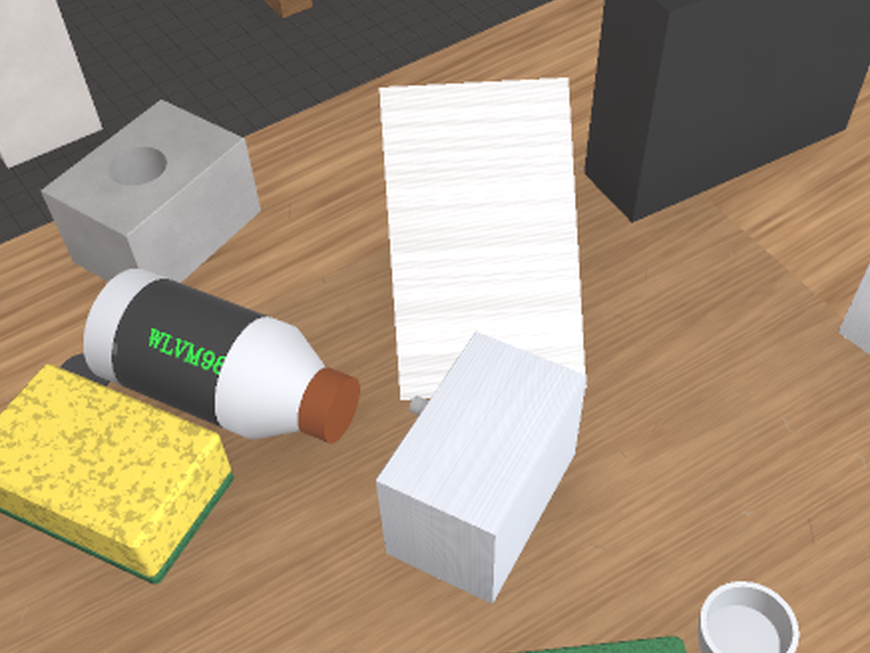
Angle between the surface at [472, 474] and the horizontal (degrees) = 0
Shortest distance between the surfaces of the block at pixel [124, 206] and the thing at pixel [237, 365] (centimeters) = 1.6
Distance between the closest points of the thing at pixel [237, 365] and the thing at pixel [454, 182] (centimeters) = 2.8
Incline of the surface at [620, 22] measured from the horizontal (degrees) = 90
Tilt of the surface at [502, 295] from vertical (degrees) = 51
